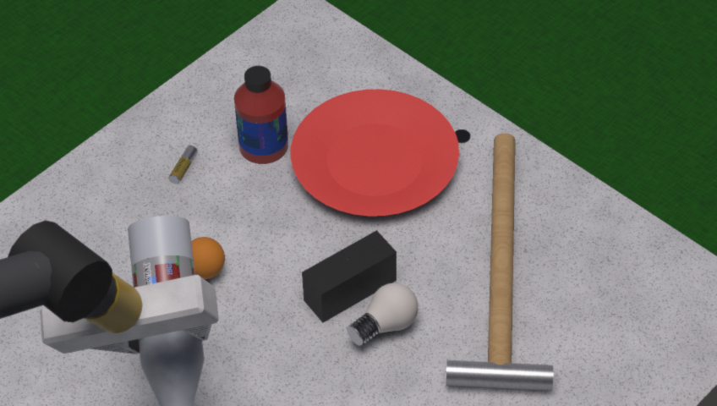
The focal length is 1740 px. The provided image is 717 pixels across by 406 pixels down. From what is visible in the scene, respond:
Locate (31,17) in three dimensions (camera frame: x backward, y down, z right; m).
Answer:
(-3.108, -0.331, -0.583)

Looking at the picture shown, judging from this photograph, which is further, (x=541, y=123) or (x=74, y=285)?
(x=541, y=123)

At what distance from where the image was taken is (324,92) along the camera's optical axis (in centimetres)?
209.1

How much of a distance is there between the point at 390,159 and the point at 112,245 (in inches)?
13.17

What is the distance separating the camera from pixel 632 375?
182.5cm

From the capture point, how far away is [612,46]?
9.961ft

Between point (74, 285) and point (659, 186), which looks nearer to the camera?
point (74, 285)

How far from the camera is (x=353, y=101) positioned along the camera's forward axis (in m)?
2.059

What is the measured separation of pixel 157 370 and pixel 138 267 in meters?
0.103

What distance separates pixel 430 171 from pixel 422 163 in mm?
19

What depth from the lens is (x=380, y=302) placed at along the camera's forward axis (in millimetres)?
1835

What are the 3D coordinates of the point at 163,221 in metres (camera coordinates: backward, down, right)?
(-1.664, 0.017, -0.186)

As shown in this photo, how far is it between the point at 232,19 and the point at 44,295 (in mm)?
1763

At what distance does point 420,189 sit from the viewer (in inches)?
77.79

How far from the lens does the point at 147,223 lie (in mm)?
1664

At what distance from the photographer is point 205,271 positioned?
1886mm

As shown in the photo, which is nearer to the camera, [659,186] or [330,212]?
[330,212]
